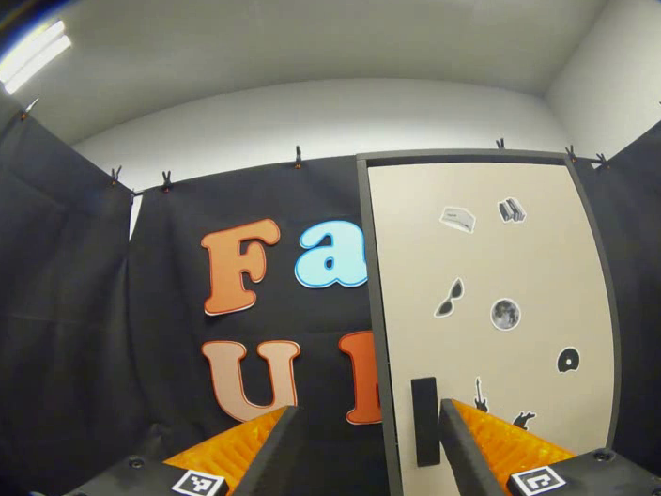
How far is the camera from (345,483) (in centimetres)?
60.1

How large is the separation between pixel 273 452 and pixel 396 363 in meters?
0.259

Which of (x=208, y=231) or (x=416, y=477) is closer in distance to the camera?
(x=416, y=477)

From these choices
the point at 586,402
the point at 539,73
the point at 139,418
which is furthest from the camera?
the point at 539,73

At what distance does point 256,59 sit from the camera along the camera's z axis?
4.982 feet

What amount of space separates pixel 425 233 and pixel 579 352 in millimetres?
292

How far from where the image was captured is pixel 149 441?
625mm

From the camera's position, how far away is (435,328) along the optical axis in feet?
1.070

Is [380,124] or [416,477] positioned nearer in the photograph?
[416,477]

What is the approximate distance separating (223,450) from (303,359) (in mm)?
698

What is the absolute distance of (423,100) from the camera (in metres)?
1.556

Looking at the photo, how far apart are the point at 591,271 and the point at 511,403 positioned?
9.85 inches

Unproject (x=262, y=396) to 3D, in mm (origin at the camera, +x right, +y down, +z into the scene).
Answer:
(-202, 460, 723)

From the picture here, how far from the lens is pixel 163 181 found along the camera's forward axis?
49.78 inches

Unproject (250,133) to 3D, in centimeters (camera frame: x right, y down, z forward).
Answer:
(-49.7, -78.0, 164.8)

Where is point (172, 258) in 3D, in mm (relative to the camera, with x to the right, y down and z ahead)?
(-552, 32, 940)

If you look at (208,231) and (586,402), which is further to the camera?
(208,231)

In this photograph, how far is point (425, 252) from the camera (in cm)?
36.9

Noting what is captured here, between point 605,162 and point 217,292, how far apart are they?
183.4 cm

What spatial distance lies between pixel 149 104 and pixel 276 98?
1.129m

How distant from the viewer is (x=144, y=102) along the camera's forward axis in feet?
5.815

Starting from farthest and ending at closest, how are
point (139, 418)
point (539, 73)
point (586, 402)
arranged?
point (539, 73)
point (139, 418)
point (586, 402)

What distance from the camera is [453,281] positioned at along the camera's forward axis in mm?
346
